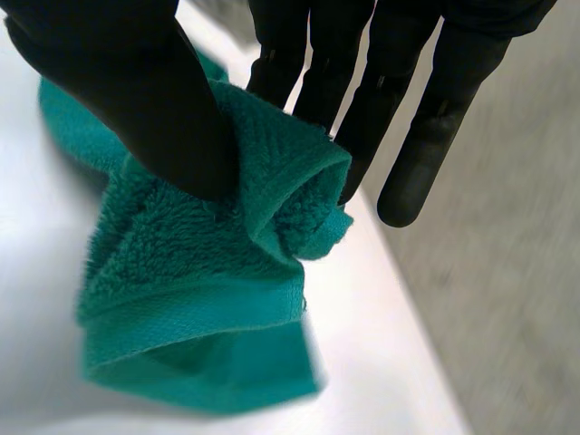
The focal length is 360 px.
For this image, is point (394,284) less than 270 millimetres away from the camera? No
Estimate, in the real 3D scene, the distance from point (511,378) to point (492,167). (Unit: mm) About 347 millimetres apart.
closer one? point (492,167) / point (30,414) Point (30,414), I think.
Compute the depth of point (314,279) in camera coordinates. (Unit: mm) 446 millimetres or so.
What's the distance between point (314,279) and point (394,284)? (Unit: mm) approx 267 millimetres
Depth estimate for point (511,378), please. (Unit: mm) Point (511,378) sits about 570 millimetres away.
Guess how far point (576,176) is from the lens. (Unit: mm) Approximately 535 millimetres.
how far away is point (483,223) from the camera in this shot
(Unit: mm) It's roughly 609 millimetres from the lens.
